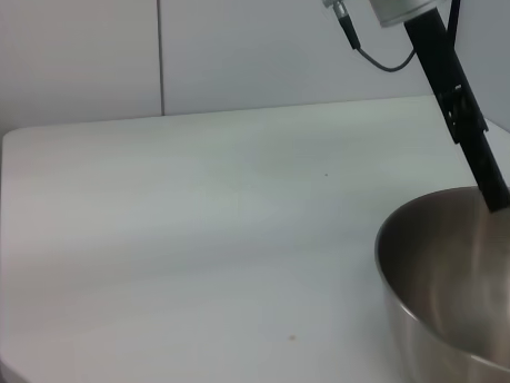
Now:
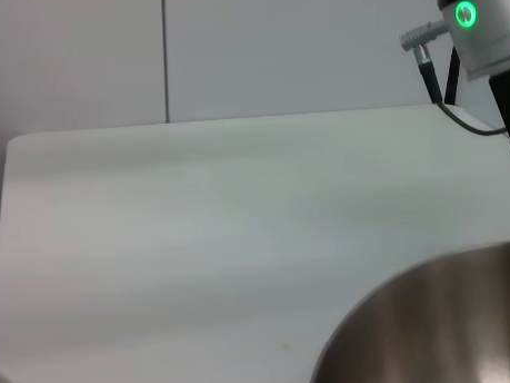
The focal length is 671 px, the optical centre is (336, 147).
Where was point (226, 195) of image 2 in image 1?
[226, 186]
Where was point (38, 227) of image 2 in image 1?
[40, 221]
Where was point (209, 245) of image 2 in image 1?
[212, 236]
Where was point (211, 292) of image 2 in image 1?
[216, 283]
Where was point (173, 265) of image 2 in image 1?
[177, 257]
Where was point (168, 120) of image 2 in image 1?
[163, 113]
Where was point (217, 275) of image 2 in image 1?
[221, 266]
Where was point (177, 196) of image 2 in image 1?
[177, 188]
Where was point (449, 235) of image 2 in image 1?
hidden
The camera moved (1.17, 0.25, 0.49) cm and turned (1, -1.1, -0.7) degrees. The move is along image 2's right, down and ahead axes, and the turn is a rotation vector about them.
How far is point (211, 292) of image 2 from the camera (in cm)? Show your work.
Match in image 1: (216, 283)
Lens distortion: small
With the camera's turn undone = (216, 283) rotated by (-1, 1.1, 0.7) degrees = (227, 293)
Disparity in x = 227 − 211 = 16 px
Pixels from centre = 227 − 336 = -109 px
Depth = (focal length × move right − pixels from centre × move ahead) / disparity = (671 × 1.17 − (-109) × 0.49) / 16 = (785.07 − (-53.41)) / 16 = 838.48 / 16 = 52.4 cm
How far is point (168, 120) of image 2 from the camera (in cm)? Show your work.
Match in image 1: (163, 113)
Lens distortion: small
With the camera's turn undone = (163, 113) rotated by (-1, 1.1, 0.7) degrees = (177, 123)
Disparity in x = 177 − 168 = 9 px, too small to triangulate
Depth by eye ≈ 84.2 cm
